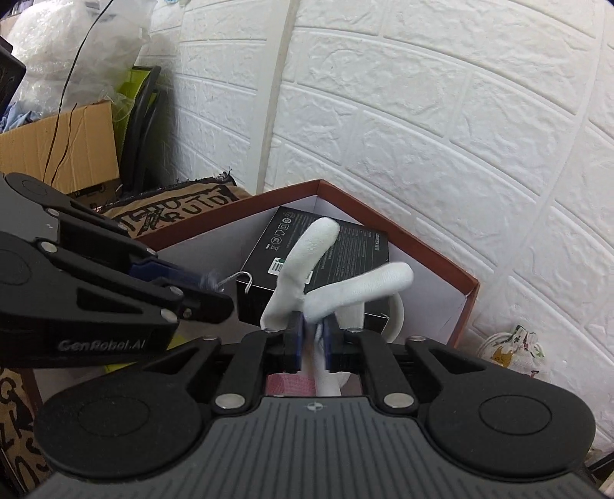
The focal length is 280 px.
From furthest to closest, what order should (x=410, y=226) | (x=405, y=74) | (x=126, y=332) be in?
(x=410, y=226) > (x=405, y=74) > (x=126, y=332)

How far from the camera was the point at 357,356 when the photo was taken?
0.088m

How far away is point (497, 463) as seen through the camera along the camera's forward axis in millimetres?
32

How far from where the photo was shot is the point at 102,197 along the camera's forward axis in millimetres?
492

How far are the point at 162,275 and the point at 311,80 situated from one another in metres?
0.276

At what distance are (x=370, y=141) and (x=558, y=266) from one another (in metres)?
0.219

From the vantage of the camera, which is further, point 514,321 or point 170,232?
point 514,321

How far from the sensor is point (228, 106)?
410 mm

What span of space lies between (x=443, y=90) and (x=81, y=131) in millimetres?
586

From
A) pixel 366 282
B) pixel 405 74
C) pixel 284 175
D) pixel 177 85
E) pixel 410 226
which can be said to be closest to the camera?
pixel 366 282

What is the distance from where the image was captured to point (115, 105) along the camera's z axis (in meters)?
0.430

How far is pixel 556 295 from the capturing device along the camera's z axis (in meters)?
0.188

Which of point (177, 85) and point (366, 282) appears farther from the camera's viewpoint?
point (177, 85)

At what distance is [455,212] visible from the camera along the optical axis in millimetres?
240

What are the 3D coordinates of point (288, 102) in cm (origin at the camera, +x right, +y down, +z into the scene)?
(-3.3, -18.4, 32.7)

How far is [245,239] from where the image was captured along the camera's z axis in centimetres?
24.2

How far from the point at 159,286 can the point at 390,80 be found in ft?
0.845

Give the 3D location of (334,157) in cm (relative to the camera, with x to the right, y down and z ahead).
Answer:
(2.2, -10.3, 31.2)

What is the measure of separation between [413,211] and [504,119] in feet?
0.417

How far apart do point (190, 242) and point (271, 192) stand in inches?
3.20

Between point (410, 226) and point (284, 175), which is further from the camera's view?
point (284, 175)

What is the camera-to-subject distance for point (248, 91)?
368mm

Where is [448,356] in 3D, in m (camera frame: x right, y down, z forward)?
(0.040, 0.032, 0.075)
